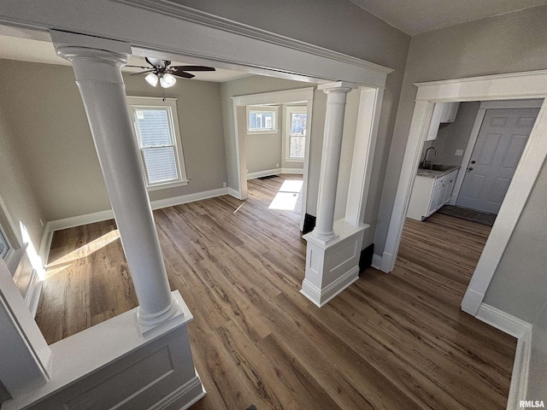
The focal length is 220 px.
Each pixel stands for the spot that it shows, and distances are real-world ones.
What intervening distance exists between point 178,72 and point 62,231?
3.33 meters

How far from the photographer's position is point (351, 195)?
7.93ft

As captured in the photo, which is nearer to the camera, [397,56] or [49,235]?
[397,56]

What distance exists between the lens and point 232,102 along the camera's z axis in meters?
4.55

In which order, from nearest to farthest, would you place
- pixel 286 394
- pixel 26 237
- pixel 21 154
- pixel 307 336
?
pixel 286 394 < pixel 307 336 < pixel 26 237 < pixel 21 154

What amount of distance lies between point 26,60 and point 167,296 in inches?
159

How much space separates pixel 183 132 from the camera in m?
4.55

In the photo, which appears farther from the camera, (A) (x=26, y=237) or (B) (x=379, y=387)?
(A) (x=26, y=237)

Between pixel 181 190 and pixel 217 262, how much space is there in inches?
102

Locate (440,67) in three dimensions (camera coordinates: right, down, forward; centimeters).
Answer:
(149, -123, 196)

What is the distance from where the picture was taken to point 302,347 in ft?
6.13

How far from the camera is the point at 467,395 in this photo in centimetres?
155

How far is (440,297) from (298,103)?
604 centimetres

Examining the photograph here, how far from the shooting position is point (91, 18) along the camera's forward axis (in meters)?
0.74

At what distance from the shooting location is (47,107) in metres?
3.23

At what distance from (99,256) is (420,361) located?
12.7ft

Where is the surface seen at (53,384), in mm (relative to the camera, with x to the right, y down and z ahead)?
(-977, 798, 973)

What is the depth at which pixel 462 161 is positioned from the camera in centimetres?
458

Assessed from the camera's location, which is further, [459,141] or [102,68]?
[459,141]

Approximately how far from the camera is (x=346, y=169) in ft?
8.08

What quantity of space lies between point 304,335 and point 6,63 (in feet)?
16.2

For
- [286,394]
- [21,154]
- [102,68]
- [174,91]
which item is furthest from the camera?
[174,91]

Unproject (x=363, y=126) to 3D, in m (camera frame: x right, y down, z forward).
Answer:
(0.88, -0.77, 2.15)
